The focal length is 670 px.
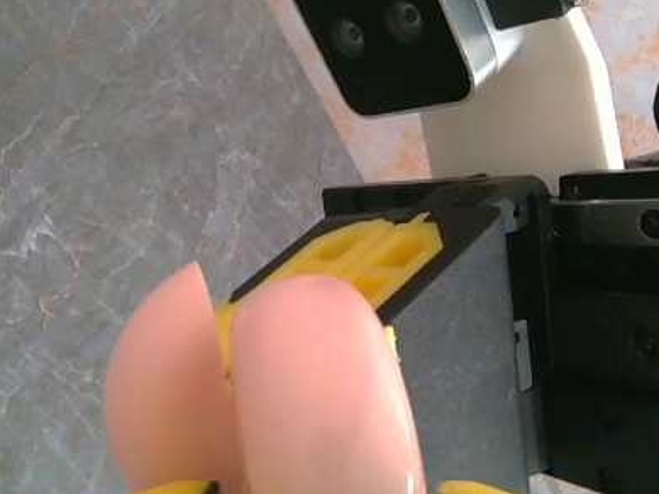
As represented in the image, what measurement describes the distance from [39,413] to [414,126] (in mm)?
472

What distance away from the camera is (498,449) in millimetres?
127

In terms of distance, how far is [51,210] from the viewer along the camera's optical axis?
31.6 centimetres

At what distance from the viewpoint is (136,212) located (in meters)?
0.363

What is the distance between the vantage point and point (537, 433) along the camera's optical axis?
0.144m

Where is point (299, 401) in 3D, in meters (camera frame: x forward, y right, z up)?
(0.074, -0.003, -0.017)

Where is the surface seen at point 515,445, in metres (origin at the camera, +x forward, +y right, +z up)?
(0.131, 0.037, -0.039)

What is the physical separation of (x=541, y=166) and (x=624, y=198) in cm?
2.5

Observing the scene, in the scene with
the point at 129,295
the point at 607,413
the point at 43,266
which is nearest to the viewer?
the point at 607,413

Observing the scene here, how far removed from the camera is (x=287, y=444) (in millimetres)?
73

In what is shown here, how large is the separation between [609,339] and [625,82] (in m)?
0.511

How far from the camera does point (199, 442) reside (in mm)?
90

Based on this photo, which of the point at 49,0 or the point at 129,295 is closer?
the point at 129,295

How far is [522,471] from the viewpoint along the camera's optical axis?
13.3 cm

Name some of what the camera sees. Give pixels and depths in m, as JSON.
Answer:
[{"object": "open pink charging case", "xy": [324, 450], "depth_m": 0.072}]

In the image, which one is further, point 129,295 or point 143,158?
point 143,158

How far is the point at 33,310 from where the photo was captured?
290 mm

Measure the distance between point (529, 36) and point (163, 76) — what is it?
32.1 centimetres
